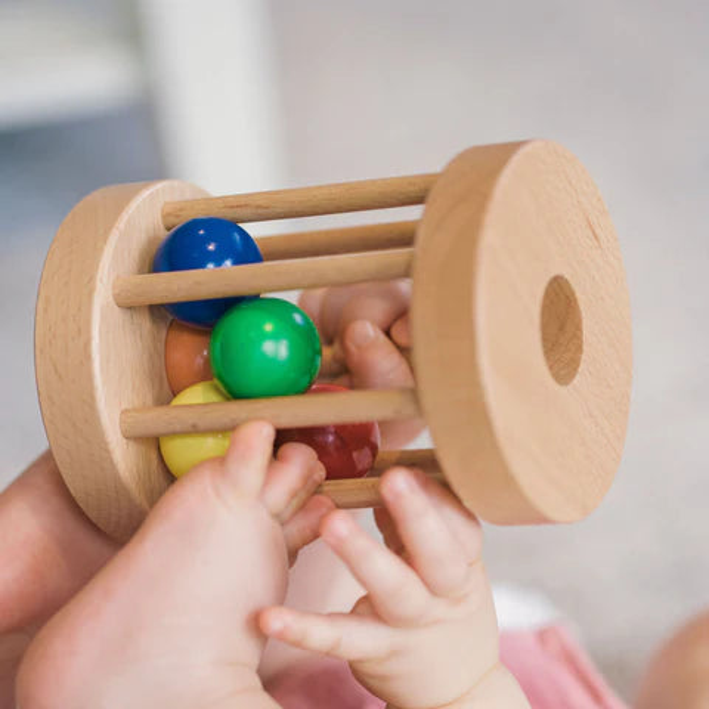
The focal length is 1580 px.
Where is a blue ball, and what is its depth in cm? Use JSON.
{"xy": [206, 256], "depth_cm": 37.0}
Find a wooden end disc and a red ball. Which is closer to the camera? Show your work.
Wooden end disc: at (522, 333), depth ≈ 32.3 cm
Red ball: at (337, 442), depth ≈ 38.4 cm
Compare the depths: 32.3 < 38.4
Answer: wooden end disc
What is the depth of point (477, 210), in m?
0.318
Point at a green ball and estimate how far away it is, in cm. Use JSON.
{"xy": [265, 349], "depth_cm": 36.0}
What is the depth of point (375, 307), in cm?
44.1
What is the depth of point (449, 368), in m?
0.315
